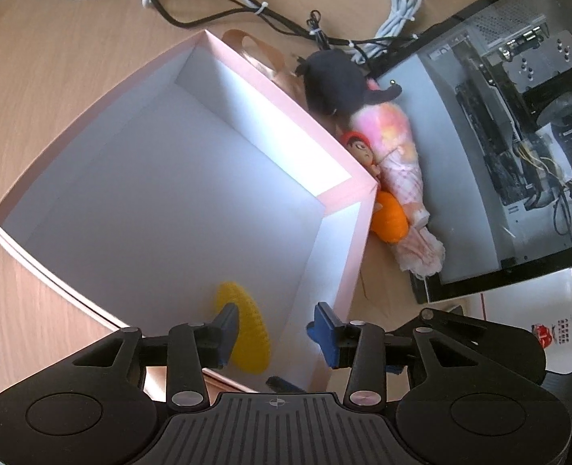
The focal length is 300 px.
distance between point (164, 252) and the pink box at pixel (270, 88): 14.3 centimeters
the pink box at pixel (270, 88) depth value: 21.3 centimeters
lens-to-point (246, 69) distance: 20.6 centimeters
point (223, 108) observed depth: 24.0 centimeters
